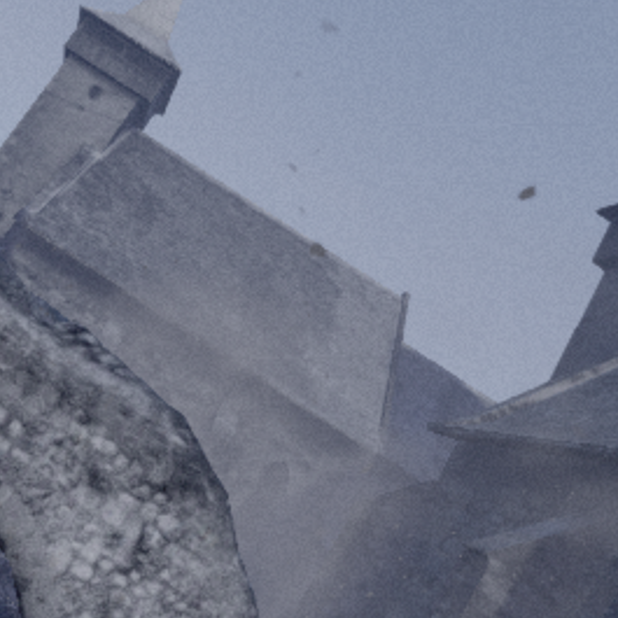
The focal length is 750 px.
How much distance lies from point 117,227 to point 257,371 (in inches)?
258

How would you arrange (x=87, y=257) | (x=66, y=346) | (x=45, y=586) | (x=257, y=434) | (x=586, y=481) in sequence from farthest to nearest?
(x=257, y=434) → (x=87, y=257) → (x=586, y=481) → (x=66, y=346) → (x=45, y=586)

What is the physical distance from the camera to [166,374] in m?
23.0

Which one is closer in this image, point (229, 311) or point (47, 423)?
point (47, 423)

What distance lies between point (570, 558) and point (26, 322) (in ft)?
31.5

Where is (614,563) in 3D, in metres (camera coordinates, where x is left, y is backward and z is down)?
(-3.85, -11.45, 3.28)

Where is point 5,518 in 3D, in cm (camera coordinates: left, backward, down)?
(181, -430, 124)

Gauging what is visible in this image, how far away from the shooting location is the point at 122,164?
26.0 meters

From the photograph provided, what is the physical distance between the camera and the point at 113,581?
4417mm

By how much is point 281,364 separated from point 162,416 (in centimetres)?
1979

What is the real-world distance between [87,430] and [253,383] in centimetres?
1938

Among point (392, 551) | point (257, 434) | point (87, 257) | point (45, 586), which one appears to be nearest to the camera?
point (45, 586)

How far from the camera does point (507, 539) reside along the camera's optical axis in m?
12.0

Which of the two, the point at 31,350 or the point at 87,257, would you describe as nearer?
the point at 31,350

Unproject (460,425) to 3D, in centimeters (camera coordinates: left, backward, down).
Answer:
(-275, -1595, 218)

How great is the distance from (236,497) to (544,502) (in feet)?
38.9

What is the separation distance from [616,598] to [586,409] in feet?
15.3

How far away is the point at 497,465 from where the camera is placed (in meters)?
15.1

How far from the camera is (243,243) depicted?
2711cm

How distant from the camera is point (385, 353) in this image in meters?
27.8

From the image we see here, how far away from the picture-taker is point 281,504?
23.7 m

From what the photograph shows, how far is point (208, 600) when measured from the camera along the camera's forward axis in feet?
14.9

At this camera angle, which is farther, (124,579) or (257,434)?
(257,434)
